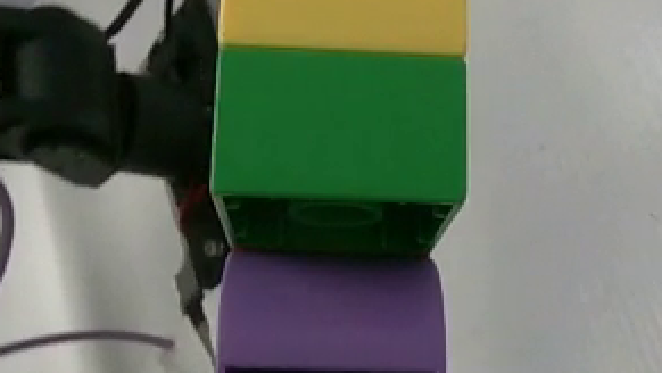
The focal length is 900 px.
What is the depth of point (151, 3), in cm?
67.2
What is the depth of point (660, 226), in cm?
34.3
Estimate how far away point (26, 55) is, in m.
0.48
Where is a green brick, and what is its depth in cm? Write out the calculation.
Position in the image: (335, 146)
Edge pixels: (215, 147), (465, 158)
Span in pixels = sqrt((465 - 215)**2 + (158 - 147)**2) = 250 px
Actual span ~ 3.1 cm
Depth = focal length * actual span / span in pixels = 900 * 3.1 / 250 = 11.2 cm
